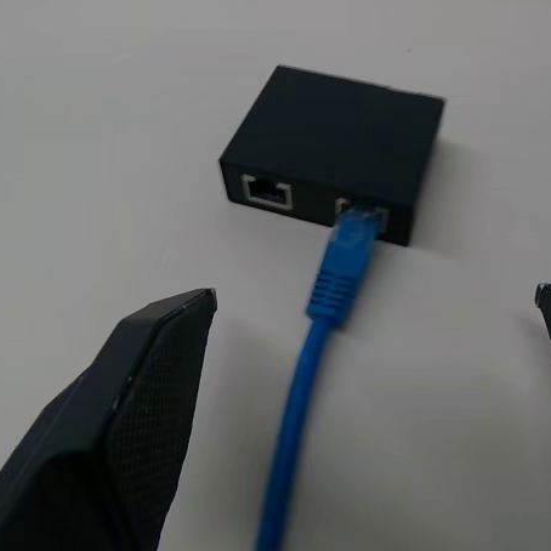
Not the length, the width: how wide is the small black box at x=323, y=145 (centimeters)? 5.2 centimetres.
